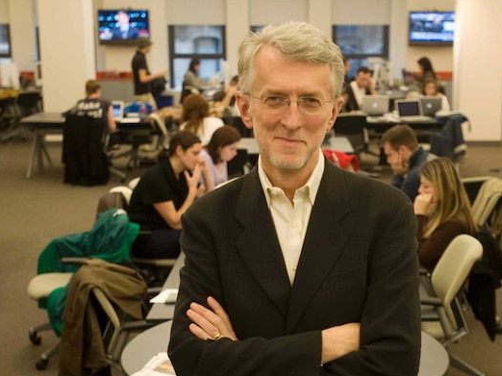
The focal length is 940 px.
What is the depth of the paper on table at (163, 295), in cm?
438.3
